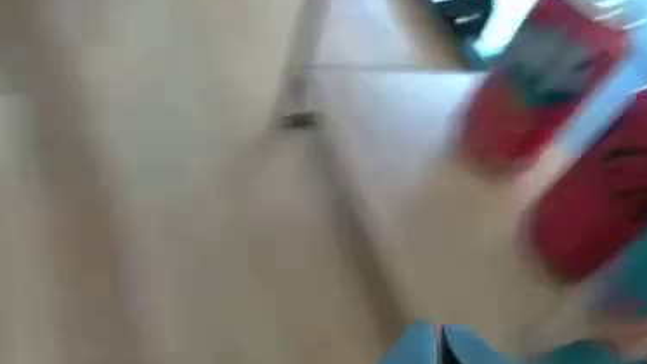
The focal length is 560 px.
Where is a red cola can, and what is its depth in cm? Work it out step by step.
Pixel: (569, 45)
Edge pixels: (504, 50), (582, 103)
Apparent size = sqrt((582 - 504)^2 + (103 - 50)^2) = 94 px
Real size: about 5.5 cm
Distance from the camera = focal length * real size / apparent size = 560 * 5.5 / 94 = 32.8 cm
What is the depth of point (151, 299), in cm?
28.7
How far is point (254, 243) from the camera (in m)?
0.332
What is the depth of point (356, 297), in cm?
34.0
